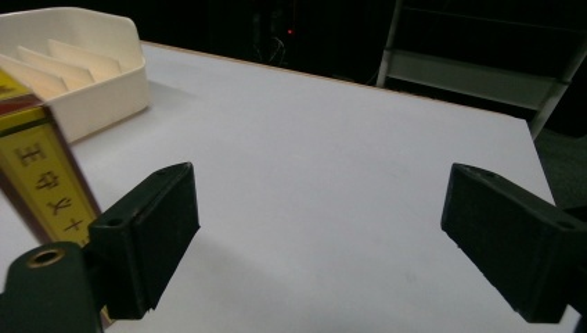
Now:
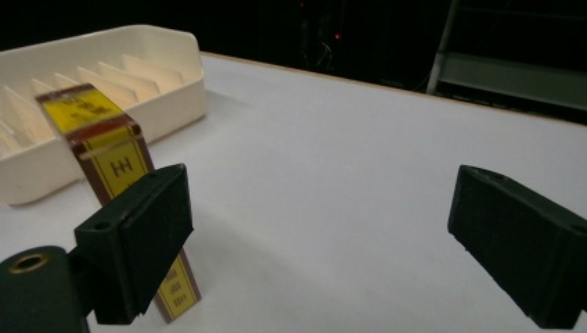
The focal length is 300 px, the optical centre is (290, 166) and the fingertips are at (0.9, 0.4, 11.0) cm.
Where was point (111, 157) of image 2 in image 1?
[17, 144]
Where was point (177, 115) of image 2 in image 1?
[116, 107]
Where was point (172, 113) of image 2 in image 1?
[109, 104]
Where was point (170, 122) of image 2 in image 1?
[109, 114]
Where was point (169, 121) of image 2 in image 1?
[107, 112]
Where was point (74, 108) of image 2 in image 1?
out of view
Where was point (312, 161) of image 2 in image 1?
[264, 153]
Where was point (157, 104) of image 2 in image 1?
[91, 94]
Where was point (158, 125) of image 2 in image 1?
[94, 117]
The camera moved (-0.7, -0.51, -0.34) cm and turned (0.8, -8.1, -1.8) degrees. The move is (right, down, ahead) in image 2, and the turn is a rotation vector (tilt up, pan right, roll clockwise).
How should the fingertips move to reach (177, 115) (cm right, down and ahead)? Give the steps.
Same point in image 1: (116, 107)
Lens distortion: small
Corrected for the turn = (116, 107) rotated by (-0.8, 8.1, 1.8) degrees = (171, 111)
Disparity in x = 171 - 177 = -6 px, too small to triangulate
Depth ~ 32.2 cm
Right of the camera = (x - centre x) * depth / focal length = (177 - 290) * 32.2 / 300 = -12.1 cm
Down from the camera = (y - centre y) * depth / focal length = (115 - 166) * 32.2 / 300 = -5.5 cm
From the fingertips = (right, down, depth) - fingertips = (-12.1, -5.5, 32.2) - (0.9, 0.4, 11.0) = (-13.0, -5.9, 21.2) cm
Between the fingers? no
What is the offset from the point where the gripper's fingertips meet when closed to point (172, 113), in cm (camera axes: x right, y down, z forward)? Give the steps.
Same point in image 1: (109, 104)
Lens distortion: small
Corrected for the turn = (109, 104) rotated by (-0.8, 8.1, 1.8) degrees = (165, 108)
Disparity in x = 165 - 172 = -7 px, too small to triangulate
Depth ~ 31.4 cm
Right of the camera = (x - centre x) * depth / focal length = (172 - 290) * 31.4 / 300 = -12.4 cm
Down from the camera = (y - centre y) * depth / focal length = (113 - 166) * 31.4 / 300 = -5.5 cm
From the fingertips = (right, down, depth) - fingertips = (-12.4, -5.5, 31.4) - (0.9, 0.4, 11.0) = (-13.3, -5.9, 20.4) cm
Between the fingers? no
